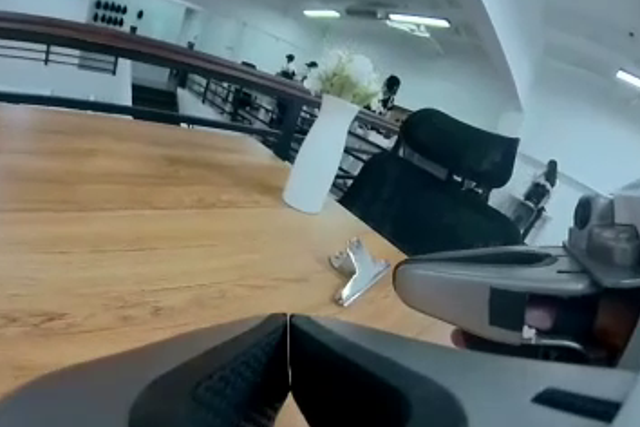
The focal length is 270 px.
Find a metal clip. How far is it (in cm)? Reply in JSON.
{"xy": [351, 261], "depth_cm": 40.1}
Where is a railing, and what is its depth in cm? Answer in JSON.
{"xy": [98, 49], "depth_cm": 66.2}
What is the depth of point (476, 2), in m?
1.623
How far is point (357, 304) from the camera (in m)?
0.346
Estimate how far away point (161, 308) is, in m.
0.239
